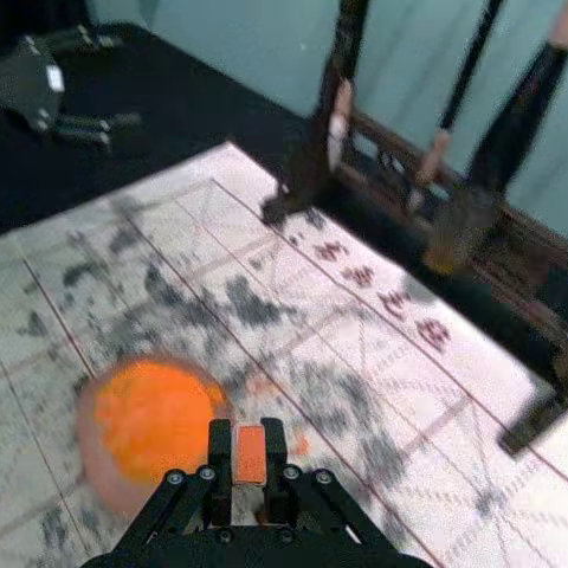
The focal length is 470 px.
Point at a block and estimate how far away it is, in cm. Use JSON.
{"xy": [250, 454], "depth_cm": 15.0}
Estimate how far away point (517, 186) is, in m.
0.389
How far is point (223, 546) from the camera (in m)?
0.105
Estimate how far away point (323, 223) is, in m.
0.422
